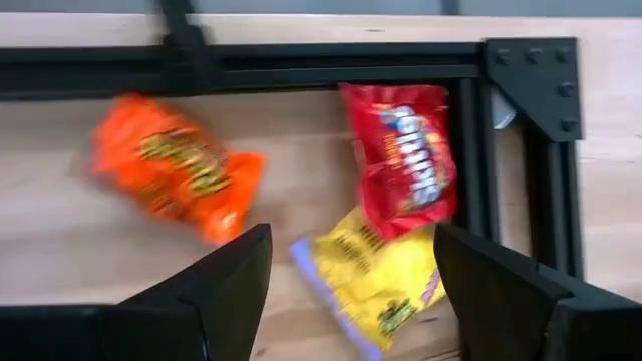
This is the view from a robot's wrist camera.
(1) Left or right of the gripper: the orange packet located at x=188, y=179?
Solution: left
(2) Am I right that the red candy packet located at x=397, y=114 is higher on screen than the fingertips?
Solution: Yes.
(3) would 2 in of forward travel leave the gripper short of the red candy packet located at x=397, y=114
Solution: Yes.
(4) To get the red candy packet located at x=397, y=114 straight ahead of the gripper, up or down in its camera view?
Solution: up
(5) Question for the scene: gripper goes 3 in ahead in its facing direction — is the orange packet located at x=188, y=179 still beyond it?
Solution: No.
